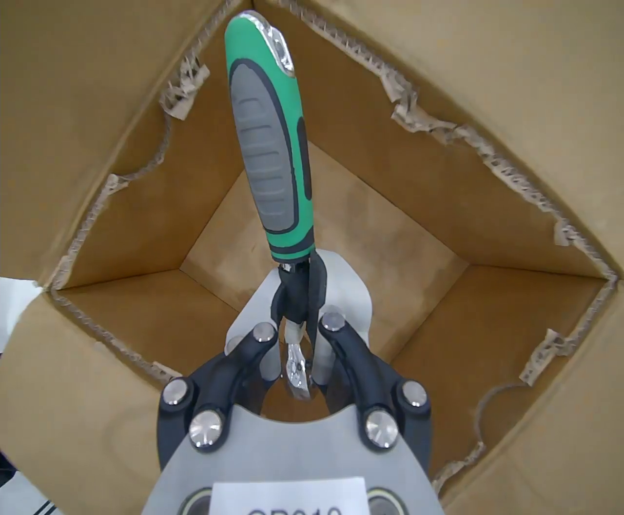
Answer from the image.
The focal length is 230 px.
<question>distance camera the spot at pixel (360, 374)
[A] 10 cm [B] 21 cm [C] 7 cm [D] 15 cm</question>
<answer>[C]</answer>
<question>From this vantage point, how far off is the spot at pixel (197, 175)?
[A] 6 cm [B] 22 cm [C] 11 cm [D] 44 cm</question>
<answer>[B]</answer>
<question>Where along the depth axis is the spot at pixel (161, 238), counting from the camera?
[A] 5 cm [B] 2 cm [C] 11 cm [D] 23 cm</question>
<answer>[D]</answer>
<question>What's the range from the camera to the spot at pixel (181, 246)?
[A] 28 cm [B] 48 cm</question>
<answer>[A]</answer>
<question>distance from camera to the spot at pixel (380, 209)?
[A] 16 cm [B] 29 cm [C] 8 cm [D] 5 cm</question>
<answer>[B]</answer>
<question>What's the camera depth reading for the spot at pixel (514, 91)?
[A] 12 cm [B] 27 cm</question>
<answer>[A]</answer>
